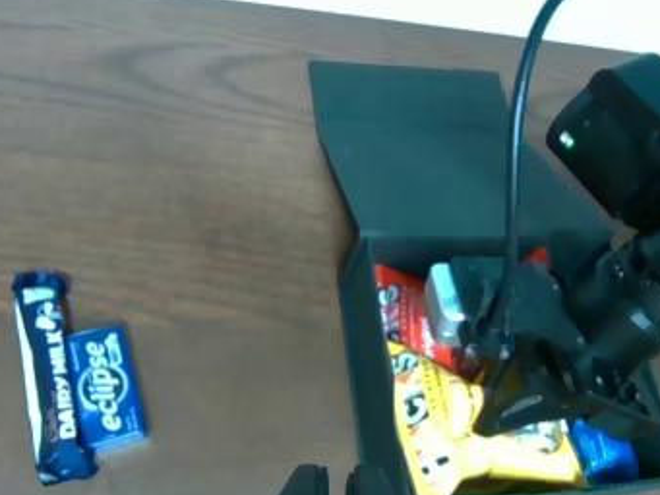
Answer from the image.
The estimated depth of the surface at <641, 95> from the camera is 0.298 m.
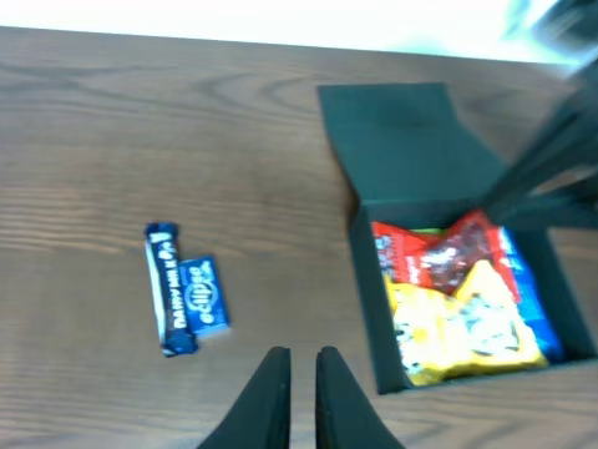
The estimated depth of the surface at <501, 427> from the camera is 0.412 m.
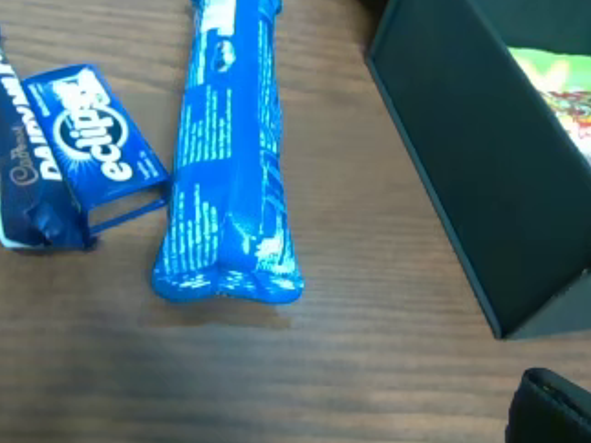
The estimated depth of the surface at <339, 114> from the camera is 0.323 m.
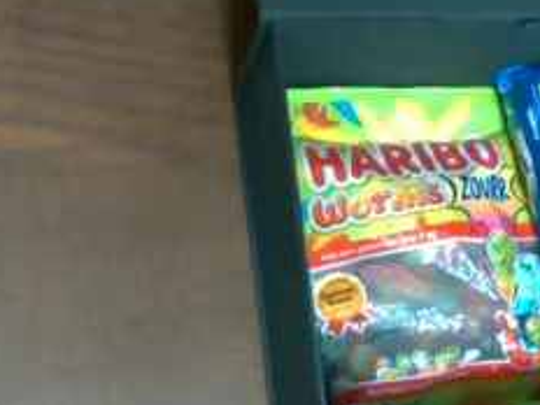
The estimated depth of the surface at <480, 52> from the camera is 0.369 m.
